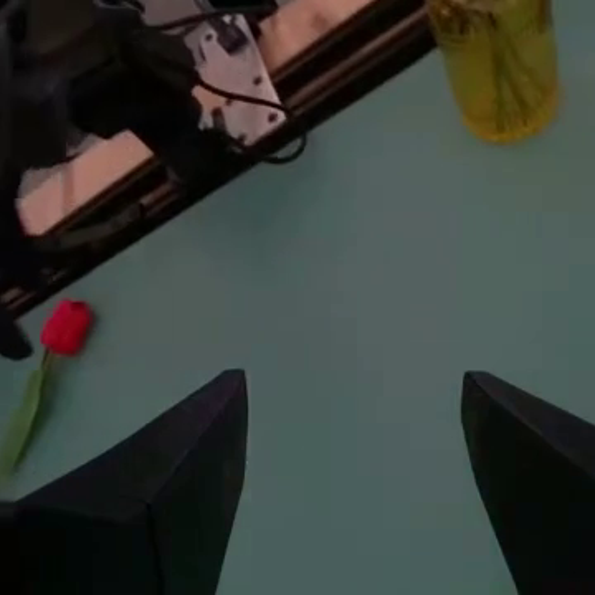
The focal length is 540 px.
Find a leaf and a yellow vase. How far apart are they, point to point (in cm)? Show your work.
Leaf: pixel (23, 422), depth ≈ 43.3 cm
Yellow vase: pixel (493, 33), depth ≈ 28.1 cm
Offset across the image ≈ 40.7 cm
Depth offset = 43.3 - 28.1 = 15.2 cm
Distance = √(offset across the image² + depth offset²) = √(40.7² + 15.2²) = 43.4 cm
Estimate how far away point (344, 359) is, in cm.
33.0
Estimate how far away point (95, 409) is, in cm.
41.1
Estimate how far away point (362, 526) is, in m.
0.28
